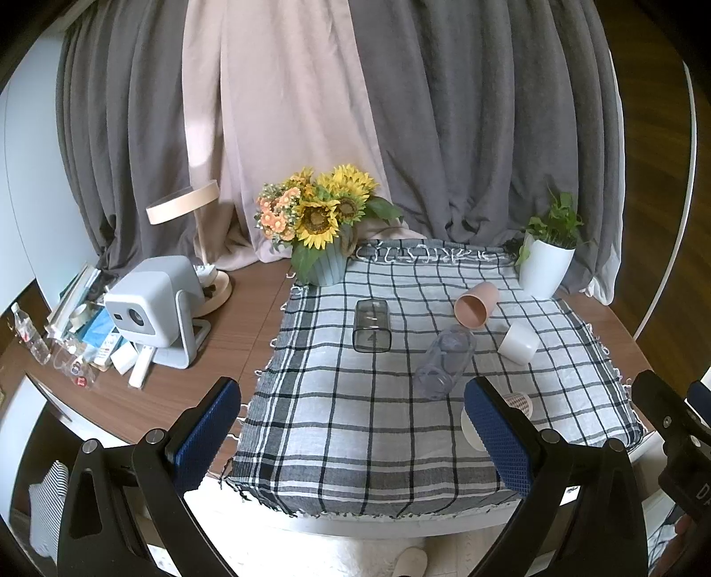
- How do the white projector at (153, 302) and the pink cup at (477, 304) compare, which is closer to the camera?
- The white projector
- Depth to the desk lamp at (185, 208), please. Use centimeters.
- 44.0 cm
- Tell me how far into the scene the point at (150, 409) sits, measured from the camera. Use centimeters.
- 37.1 cm
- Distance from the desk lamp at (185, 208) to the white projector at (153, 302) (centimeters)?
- 20.0 cm
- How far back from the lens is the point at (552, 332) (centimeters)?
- 48.0 cm
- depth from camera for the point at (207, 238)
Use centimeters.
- 70.0 cm
